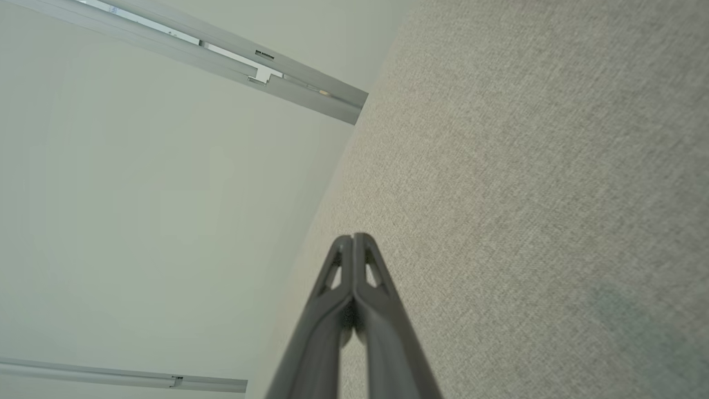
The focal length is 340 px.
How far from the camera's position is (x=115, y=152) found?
2.080 feet

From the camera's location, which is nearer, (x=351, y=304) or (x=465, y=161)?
(x=351, y=304)

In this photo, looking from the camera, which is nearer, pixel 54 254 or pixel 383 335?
pixel 383 335

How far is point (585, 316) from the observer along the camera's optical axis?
132 millimetres

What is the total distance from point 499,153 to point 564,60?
2.03 inches

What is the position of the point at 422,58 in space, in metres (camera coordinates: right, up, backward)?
(0.058, 0.120, -0.299)

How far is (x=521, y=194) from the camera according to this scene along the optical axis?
0.169 metres

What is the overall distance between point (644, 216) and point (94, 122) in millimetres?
762

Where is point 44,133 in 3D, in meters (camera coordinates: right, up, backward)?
(-0.558, 0.120, -0.585)

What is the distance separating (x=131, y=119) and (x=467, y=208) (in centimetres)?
65.4

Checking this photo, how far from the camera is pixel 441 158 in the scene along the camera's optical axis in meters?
0.231

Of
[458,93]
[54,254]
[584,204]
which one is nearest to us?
[584,204]

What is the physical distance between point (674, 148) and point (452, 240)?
0.107 meters

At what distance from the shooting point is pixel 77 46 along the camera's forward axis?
54.6cm

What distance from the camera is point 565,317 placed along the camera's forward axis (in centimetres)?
13.8

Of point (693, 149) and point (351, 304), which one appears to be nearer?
point (351, 304)

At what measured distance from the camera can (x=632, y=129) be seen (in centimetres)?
13.4

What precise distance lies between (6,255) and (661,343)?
99.2cm

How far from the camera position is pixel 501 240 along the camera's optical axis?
0.173 m

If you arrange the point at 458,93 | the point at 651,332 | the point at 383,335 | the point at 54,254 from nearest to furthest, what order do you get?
the point at 383,335 < the point at 651,332 < the point at 458,93 < the point at 54,254

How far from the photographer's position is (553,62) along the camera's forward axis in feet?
0.571

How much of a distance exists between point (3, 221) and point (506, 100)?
0.900 metres

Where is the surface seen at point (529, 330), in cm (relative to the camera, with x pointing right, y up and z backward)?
(7.7, -5.8, -14.9)
